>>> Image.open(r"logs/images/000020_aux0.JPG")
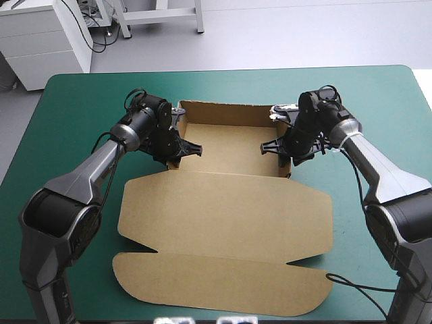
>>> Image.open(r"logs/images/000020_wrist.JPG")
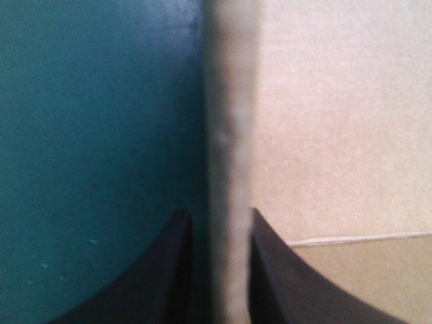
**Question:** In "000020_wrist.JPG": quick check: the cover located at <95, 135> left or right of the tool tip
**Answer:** left

